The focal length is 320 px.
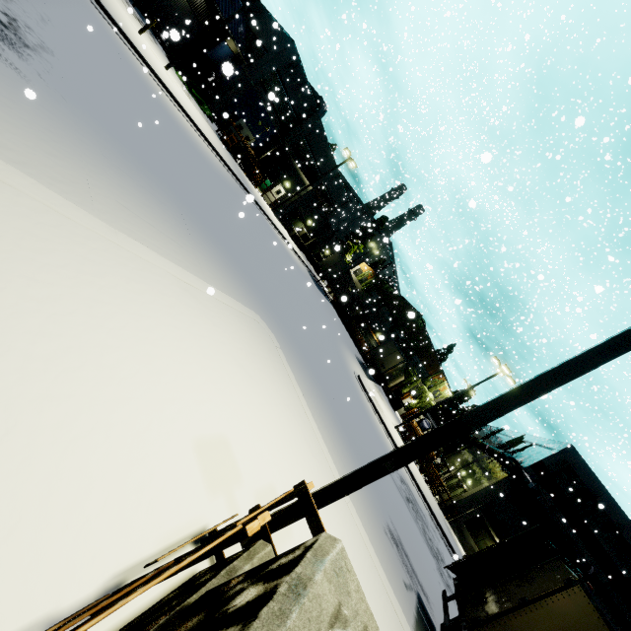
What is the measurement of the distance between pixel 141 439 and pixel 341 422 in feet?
32.6

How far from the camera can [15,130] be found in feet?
14.7

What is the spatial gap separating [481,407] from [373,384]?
91.5 feet

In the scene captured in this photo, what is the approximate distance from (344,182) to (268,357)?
75.3 meters

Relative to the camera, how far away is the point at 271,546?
2.83m

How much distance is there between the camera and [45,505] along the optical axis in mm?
2215

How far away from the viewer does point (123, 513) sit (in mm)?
2650

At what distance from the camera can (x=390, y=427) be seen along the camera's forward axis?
24.1 meters

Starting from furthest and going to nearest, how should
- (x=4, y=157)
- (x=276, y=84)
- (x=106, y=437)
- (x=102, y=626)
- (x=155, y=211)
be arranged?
1. (x=276, y=84)
2. (x=155, y=211)
3. (x=4, y=157)
4. (x=106, y=437)
5. (x=102, y=626)

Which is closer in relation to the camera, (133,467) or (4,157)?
(133,467)

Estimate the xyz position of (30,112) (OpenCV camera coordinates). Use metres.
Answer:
(-4.53, -3.22, 5.01)

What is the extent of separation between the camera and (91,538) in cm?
233

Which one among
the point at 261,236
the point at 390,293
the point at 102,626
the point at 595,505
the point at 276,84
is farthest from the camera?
the point at 390,293

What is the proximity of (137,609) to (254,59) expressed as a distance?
1521 inches

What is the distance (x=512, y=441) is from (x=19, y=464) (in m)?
40.5

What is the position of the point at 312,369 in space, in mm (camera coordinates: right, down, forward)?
(-139, 2157, 12664)

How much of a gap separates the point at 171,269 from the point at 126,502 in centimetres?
400

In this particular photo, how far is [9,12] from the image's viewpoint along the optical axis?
244 inches

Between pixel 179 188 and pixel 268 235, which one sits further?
pixel 268 235

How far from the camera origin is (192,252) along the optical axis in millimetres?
7965

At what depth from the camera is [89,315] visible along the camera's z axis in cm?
348

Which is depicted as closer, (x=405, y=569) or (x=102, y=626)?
(x=102, y=626)

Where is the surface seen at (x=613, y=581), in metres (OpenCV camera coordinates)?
(19.98, 17.80, 21.14)
